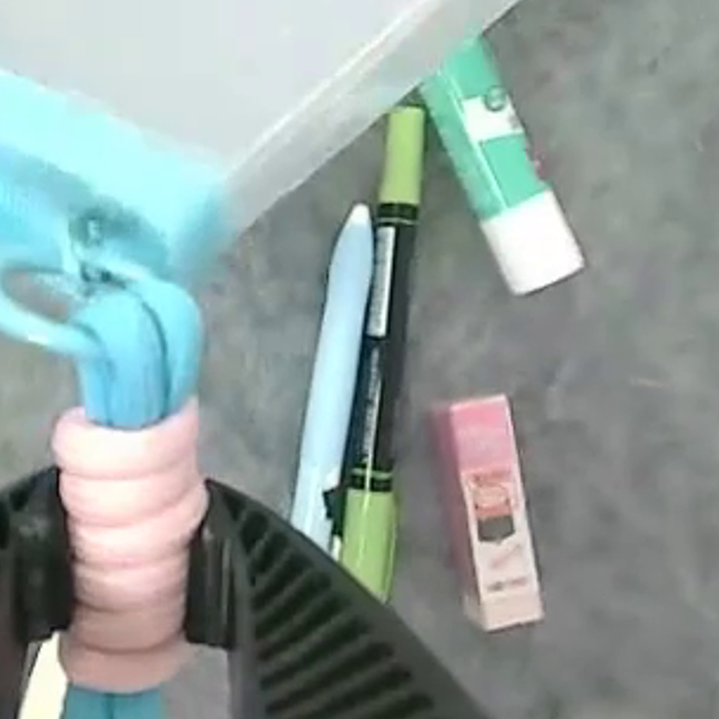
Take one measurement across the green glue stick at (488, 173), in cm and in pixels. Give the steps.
Real span ≈ 1.8 cm
Edges: (461, 186), (527, 155)
Span in the image = √((527 − 461)² + (186 − 155)²) = 73 px
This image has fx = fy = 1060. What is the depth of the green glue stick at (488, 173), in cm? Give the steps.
Depth = focal length × real span / span in the image = 1060 × 1.8 / 73 = 26.1 cm
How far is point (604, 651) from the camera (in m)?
0.291
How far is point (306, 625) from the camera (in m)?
0.105
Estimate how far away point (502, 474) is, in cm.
27.3
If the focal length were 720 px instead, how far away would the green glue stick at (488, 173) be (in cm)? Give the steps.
Depth = focal length × real span / span in the image = 720 × 1.8 / 73 = 17.8 cm
